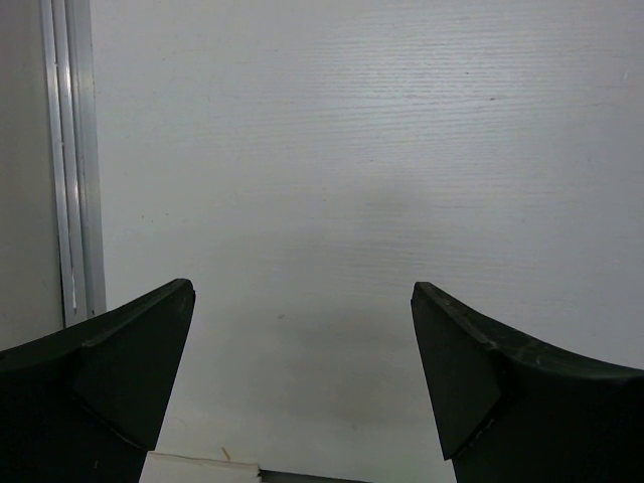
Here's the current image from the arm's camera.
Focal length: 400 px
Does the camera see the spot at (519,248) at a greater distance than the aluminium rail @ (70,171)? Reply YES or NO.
NO.
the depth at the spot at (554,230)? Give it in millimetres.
About 269mm.
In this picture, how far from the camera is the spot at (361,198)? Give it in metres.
About 0.289m.
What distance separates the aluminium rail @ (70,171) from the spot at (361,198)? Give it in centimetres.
About 26.7cm.
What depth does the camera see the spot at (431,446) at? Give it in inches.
About 11.9in.
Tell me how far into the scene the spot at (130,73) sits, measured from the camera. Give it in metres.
About 0.308m.
